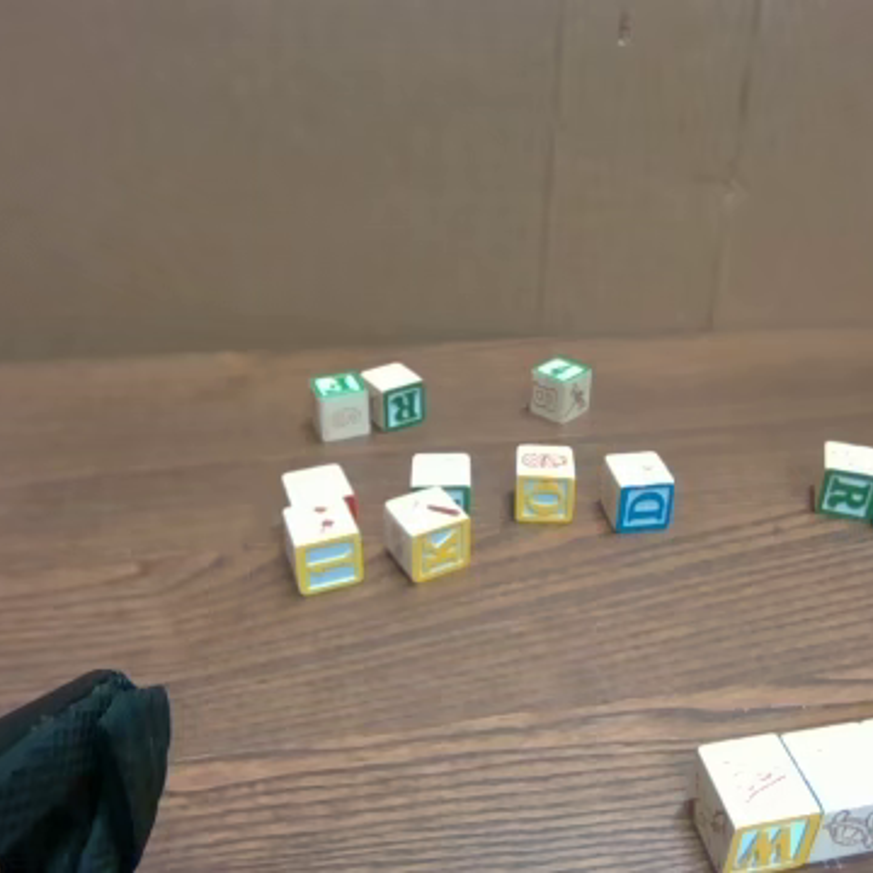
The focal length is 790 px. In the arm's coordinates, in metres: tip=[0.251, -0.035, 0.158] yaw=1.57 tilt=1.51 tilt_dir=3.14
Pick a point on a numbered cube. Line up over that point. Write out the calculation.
Numbered cube: pixel (549, 476)
Going straight down, the gripper lands: below the image
Offset right in the image: about 0.020 m
Offset up in the image: about 0.280 m
Image right, in the arm's axes = (cos(yaw), sin(yaw)) = (cos(1.57), sin(1.57)) = (0.001, 1.000)
Image up, in the arm's axes = (-sin(yaw), cos(yaw)) = (-1.000, 0.001)
Move = offset right * image right + offset up * image up = 0.020 * (0.001, 1.000) + 0.280 * (-1.000, 0.001) = (-0.280, 0.020) m
Goal = tip + move = (0.251, -0.035) + (-0.280, 0.020) = (-0.029, -0.015) m
Distance to move = sqrt((-0.280)^2 + 0.020^2) = 0.281 m
Lined up before the move (within 0.02 m)? 0.281 >= 0.02, so no
